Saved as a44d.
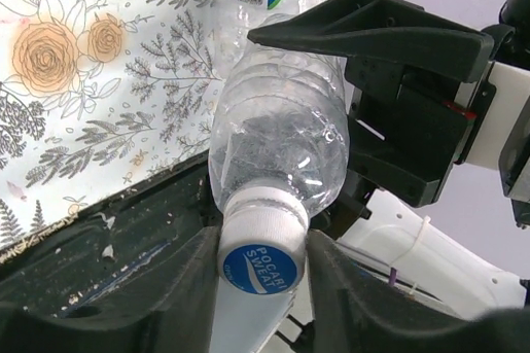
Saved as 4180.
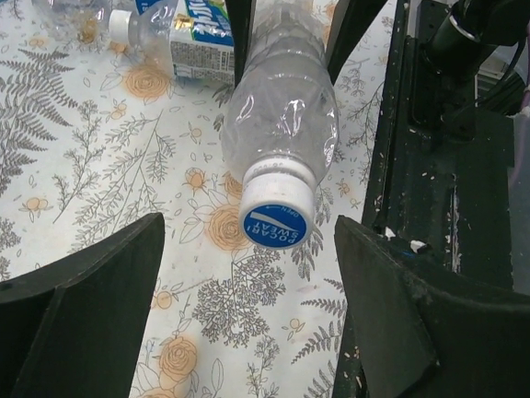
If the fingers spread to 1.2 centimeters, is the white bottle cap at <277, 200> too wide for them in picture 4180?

Yes

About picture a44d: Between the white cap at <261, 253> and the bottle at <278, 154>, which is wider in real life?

bottle

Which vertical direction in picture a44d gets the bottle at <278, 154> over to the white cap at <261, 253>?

down

